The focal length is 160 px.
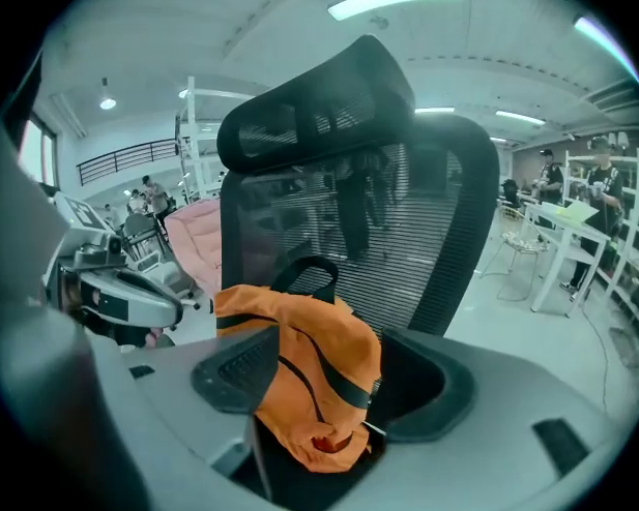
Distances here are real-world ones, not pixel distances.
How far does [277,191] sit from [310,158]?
9.7cm

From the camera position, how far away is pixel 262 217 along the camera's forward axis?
1.063ft

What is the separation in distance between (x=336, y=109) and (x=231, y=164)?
23.2 cm

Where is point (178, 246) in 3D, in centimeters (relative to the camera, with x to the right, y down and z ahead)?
(-99.5, -5.7, 89.0)

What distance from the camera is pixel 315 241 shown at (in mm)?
276

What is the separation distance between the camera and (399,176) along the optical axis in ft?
0.574

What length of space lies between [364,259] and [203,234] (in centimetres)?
127.9

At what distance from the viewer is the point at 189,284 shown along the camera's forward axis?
149.4 cm

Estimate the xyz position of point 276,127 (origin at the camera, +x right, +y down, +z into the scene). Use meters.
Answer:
(-0.082, -0.234, 0.233)

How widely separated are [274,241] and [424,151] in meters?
0.300

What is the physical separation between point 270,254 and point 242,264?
0.289ft

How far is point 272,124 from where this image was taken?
0.232 meters

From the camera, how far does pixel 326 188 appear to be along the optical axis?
0.244 m

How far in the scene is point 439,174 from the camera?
0.145 metres

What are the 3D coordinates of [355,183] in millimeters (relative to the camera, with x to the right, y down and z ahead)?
(53, -106, 213)

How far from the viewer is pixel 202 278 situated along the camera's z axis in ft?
2.856

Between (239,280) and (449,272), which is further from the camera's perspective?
(239,280)

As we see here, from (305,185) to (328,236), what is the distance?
0.336 feet

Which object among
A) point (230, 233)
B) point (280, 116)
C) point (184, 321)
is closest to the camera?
point (280, 116)

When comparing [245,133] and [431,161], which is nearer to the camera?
[431,161]

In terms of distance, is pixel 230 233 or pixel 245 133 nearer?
pixel 245 133

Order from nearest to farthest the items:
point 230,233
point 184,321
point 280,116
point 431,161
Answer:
point 431,161 < point 280,116 < point 230,233 < point 184,321

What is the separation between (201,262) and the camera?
36.92 inches
